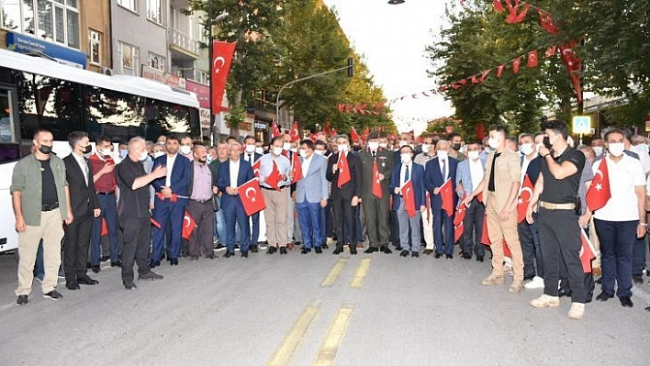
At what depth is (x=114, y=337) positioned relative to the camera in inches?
226

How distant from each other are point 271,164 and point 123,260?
371 centimetres

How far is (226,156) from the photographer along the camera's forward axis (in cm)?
1112

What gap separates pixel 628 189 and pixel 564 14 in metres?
14.8

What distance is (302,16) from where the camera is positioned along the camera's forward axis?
45.8m

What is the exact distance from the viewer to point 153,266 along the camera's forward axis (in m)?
9.61

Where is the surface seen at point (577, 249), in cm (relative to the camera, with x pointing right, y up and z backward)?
(267, -70, -660)

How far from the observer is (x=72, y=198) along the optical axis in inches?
318

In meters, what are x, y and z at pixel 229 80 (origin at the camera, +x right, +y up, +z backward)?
(-4.99, 5.40, -32.88)

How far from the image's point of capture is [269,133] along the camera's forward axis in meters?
57.4

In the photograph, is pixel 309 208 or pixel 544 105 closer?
pixel 309 208

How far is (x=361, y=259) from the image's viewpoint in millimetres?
10172

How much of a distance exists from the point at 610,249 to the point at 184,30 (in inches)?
1355

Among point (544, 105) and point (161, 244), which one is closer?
point (161, 244)

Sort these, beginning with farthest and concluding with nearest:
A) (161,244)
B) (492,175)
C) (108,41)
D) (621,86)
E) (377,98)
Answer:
(377,98) > (108,41) > (621,86) > (161,244) > (492,175)

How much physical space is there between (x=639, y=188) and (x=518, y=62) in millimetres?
18510

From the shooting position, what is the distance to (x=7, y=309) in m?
7.03

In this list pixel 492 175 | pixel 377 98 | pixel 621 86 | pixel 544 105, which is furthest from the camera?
pixel 377 98

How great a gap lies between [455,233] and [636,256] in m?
2.83

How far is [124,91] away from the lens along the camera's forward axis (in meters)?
13.8

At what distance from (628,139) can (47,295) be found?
25.9 ft

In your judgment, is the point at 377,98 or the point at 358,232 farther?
the point at 377,98

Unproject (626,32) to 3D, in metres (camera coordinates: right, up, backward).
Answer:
(8.24, 4.11, -17.09)
